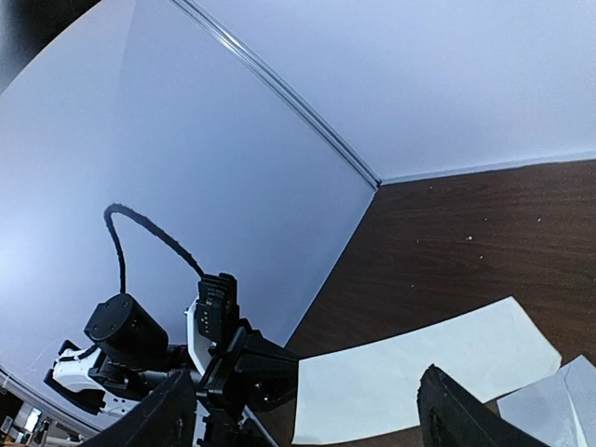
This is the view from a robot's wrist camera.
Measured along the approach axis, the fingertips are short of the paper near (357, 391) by 7.8 centimeters.
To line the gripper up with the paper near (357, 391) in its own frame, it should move 3.8 centimeters to the right and 11.1 centimeters down.
